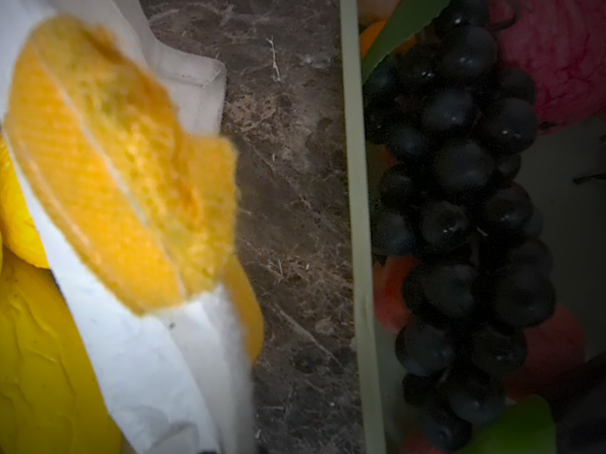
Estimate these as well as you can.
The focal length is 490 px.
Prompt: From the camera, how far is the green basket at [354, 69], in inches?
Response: 6.8

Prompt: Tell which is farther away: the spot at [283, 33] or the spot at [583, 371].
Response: spot at [283, 33]

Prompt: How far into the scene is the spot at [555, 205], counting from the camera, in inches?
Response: 9.6

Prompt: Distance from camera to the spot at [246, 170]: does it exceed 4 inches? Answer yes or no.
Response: Yes.

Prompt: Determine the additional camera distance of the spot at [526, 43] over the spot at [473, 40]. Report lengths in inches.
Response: 1.0

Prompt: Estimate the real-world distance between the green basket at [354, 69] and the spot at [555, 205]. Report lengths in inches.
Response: 5.0

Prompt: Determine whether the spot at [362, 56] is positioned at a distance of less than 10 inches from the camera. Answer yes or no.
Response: Yes.

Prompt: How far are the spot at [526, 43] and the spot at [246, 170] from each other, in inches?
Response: 5.2

